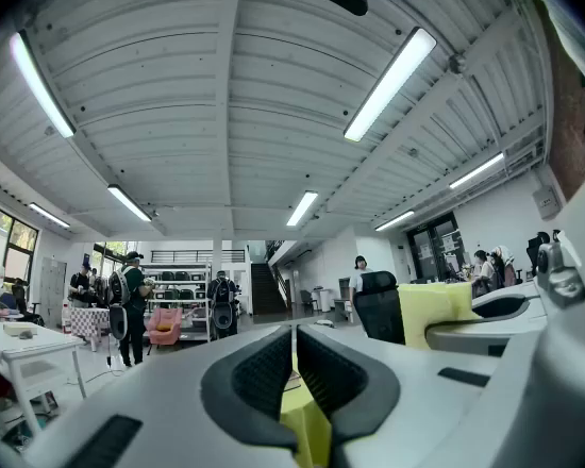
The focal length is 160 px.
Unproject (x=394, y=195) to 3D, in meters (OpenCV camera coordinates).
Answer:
(2.277, -0.907, 3.245)

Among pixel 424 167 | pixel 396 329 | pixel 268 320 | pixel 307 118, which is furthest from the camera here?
pixel 268 320

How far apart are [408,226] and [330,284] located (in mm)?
3287

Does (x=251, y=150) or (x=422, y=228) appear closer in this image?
(x=251, y=150)

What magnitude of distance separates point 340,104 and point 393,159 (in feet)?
4.42

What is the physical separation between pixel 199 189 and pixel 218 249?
1867 millimetres

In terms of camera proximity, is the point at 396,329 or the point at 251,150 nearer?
the point at 396,329

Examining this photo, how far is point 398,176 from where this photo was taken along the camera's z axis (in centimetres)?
261.4

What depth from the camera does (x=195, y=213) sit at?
3.17m

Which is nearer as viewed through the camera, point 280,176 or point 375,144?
point 375,144

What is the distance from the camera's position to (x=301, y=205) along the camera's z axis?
2.66 metres

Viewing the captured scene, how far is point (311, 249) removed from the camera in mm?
6073

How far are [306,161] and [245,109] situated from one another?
111.1 centimetres

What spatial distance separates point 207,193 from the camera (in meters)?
2.64

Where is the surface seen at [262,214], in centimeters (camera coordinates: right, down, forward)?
(-70.0, -46.1, 366.9)

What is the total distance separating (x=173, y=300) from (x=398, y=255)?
630.0 centimetres

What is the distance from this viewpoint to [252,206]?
9.994 ft

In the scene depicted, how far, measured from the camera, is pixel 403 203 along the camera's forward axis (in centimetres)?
356.9

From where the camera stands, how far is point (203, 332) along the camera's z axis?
3063 millimetres

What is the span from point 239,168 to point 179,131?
962mm

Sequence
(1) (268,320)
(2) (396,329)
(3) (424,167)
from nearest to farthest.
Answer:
(2) (396,329) → (3) (424,167) → (1) (268,320)

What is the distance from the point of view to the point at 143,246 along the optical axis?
227.87 inches

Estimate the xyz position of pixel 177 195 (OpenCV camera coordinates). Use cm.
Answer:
(-208.3, -73.9, 252.5)
